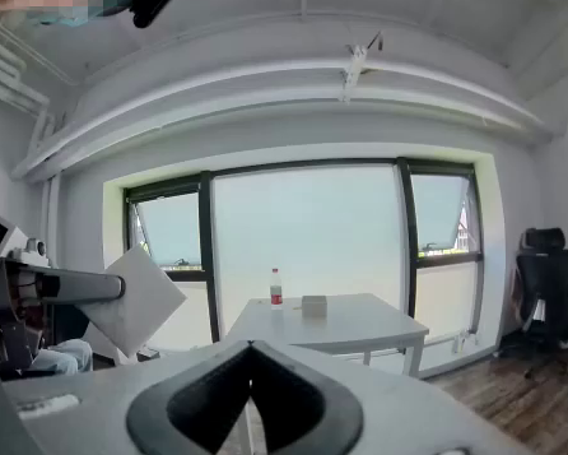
depth from camera for the bottle at 275,288
Reply in plain English.
Answer: Approximately 97 centimeters.
How much further from the camera does point 289,217 appear to be than the white table at 334,329? Reply in plain English.
Answer: About 88 centimeters.
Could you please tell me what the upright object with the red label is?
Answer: A plastic bottle
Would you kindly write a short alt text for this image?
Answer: A bottle and a small box on a white table by a bright window, seen from behind a black gripper.
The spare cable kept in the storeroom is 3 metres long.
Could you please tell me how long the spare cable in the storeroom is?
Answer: The spare cable is 3 metres long.
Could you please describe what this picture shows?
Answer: A wide-angle view past a black gripper shows a pale room with a white table holding a bottle and a small box in front of large, dark-framed windows.
